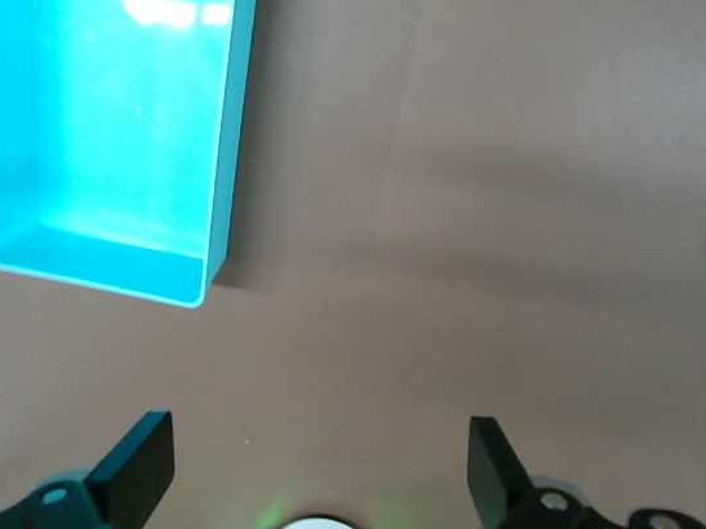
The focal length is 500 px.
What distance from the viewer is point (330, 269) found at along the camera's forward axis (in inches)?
22.47

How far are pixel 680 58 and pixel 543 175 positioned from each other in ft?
0.537

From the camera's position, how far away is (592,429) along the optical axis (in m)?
0.623

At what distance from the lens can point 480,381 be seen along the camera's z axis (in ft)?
1.997

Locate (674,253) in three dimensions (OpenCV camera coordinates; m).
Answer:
(0.348, -0.012, 0.541)

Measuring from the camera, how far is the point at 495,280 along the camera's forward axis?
0.564 m

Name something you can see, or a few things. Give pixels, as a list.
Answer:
- turquoise bin (230,132)

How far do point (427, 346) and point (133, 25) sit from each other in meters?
0.469

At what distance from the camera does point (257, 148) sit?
1.736 ft

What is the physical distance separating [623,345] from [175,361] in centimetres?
53.6

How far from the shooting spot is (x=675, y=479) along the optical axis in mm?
641

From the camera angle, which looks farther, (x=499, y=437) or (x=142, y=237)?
(x=142, y=237)

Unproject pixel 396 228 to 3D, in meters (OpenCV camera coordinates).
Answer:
(0.047, -0.039, 0.550)

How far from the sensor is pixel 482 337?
589mm

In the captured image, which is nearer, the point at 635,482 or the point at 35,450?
the point at 635,482

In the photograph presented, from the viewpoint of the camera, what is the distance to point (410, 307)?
58.1 cm

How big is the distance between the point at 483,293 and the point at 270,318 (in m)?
0.248
